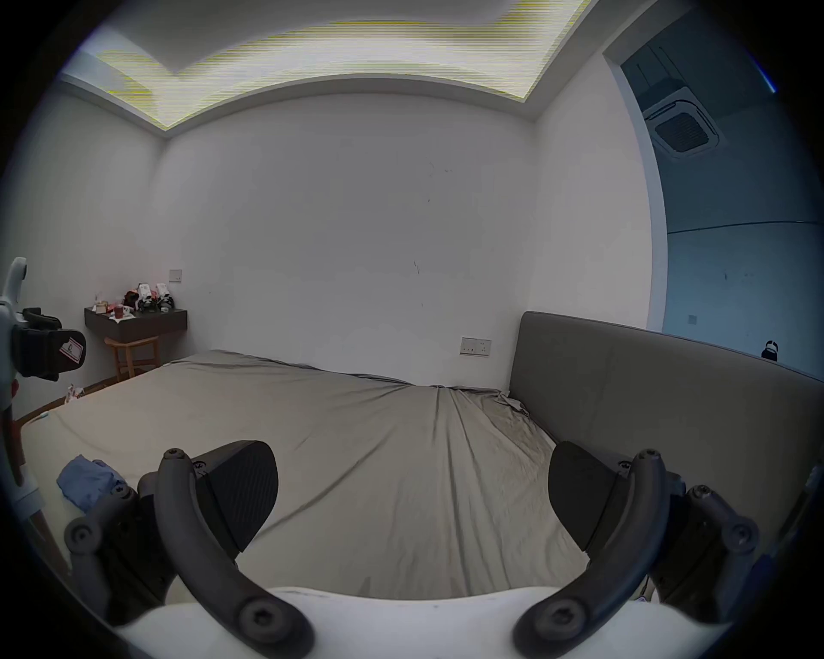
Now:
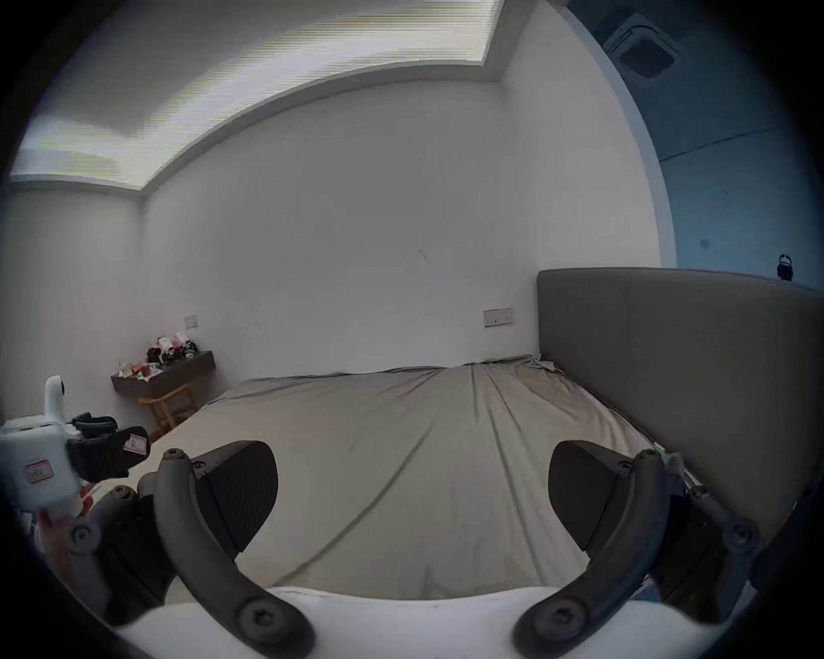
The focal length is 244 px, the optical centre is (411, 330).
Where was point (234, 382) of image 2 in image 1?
[203, 348]
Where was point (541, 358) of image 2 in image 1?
[509, 395]
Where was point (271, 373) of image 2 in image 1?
[239, 349]
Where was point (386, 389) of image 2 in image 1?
[350, 391]
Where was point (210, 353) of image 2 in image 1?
[185, 312]
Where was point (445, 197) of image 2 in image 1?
[452, 219]
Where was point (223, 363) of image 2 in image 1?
[196, 326]
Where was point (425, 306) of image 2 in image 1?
[407, 320]
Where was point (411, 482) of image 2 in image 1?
[356, 487]
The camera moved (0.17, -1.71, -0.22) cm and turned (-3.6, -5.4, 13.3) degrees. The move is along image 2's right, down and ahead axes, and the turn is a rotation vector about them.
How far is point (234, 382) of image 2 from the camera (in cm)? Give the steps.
Match in image 1: (203, 348)
Lens distortion: too large to triangulate
Depth by eye: about 148.3 cm
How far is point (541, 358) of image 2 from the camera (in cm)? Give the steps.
Match in image 1: (509, 395)
Lens distortion: too large to triangulate
Depth by eye: about 128.4 cm
